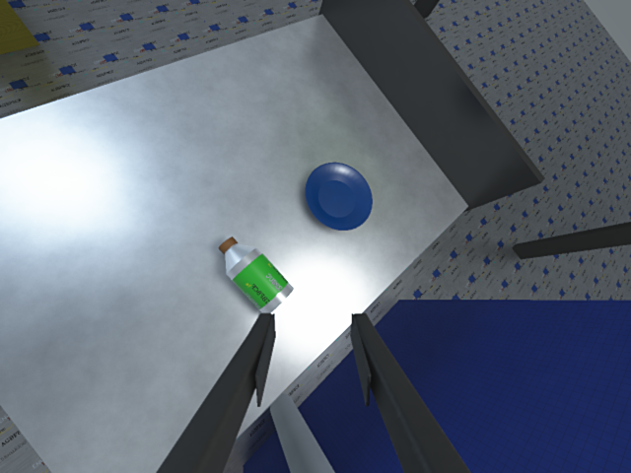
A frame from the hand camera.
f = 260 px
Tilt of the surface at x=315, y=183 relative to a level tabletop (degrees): 30
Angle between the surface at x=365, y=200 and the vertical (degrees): 60
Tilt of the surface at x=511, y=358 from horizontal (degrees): 90
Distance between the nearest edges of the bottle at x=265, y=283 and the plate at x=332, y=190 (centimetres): 12.6
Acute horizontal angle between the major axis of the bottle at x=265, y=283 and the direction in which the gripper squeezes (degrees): 46
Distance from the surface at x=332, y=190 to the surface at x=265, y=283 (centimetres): 25.1
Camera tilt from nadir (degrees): 22
